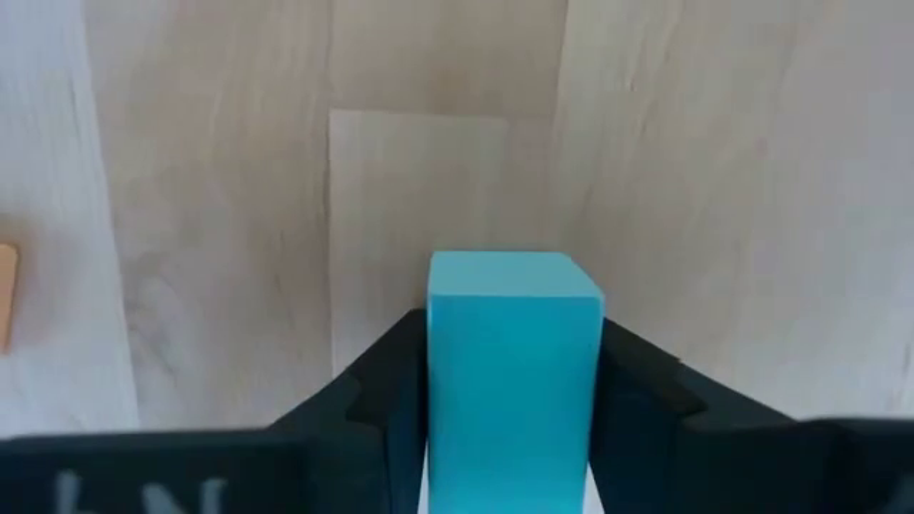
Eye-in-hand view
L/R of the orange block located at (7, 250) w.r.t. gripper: left
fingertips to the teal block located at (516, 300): 3.4 cm
